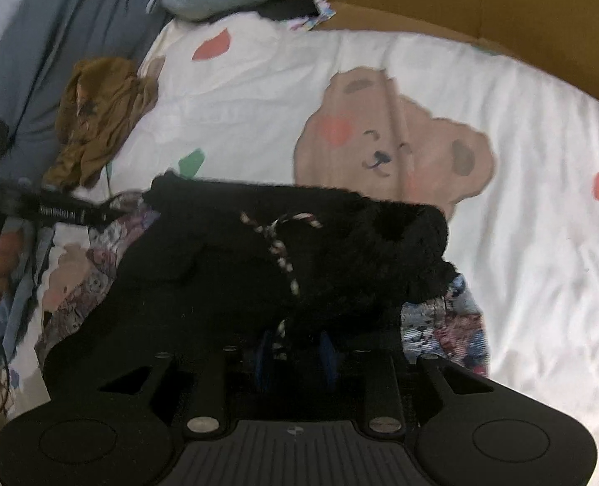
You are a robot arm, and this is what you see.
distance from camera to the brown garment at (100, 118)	47cm
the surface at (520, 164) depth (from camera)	20cm
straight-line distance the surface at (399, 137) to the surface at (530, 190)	12cm
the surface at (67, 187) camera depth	50cm
